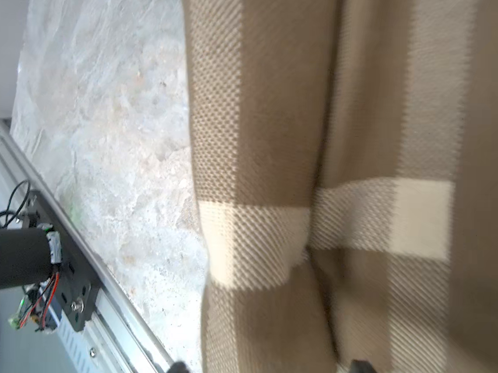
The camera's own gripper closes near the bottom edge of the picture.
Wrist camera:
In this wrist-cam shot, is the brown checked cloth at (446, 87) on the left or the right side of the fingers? right
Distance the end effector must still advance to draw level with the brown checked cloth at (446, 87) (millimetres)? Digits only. 66
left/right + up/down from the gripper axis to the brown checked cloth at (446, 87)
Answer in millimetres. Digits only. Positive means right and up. [72, 74]
